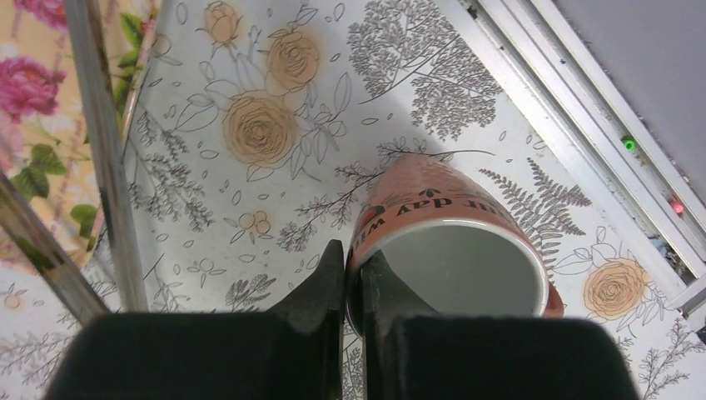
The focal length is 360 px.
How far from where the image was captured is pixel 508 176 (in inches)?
8.14

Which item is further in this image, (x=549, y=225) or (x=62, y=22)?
(x=549, y=225)

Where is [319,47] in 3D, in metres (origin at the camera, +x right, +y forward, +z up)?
(-0.019, 0.186, 0.081)

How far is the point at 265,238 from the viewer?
0.208 m

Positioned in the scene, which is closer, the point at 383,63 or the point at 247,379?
the point at 247,379

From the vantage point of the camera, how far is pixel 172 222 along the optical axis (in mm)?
203

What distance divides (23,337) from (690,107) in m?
0.443

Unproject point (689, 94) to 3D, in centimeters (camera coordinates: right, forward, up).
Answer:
(21.7, 23.2, 7.1)

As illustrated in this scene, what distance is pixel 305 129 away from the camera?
0.195m

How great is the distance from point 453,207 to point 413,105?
0.091 meters

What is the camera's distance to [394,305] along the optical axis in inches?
3.21

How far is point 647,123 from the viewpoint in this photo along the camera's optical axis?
233mm

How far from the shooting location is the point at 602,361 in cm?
3.1

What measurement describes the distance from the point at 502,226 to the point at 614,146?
0.166m

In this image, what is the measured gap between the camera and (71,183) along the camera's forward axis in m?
0.191

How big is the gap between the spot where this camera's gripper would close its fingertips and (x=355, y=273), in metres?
0.040

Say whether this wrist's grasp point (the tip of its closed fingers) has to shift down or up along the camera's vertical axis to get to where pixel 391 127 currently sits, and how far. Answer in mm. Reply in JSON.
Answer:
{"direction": "up", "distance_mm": 60}

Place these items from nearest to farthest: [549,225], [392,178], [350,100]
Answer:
[392,178], [350,100], [549,225]

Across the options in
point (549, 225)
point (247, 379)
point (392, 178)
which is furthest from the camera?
point (549, 225)

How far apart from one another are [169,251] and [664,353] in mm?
325

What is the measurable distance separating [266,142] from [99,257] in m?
0.119

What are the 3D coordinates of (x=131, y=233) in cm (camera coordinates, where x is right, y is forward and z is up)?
(-11.6, 18.4, -1.5)

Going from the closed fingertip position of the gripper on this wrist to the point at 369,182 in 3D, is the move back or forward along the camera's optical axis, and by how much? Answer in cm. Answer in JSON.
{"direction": "forward", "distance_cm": 5.4}

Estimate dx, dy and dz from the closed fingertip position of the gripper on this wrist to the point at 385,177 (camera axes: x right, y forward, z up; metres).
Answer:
(0.015, 0.032, 0.031)

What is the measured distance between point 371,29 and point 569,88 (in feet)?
0.413

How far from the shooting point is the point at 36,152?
7.32 inches

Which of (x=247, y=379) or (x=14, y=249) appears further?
(x=14, y=249)
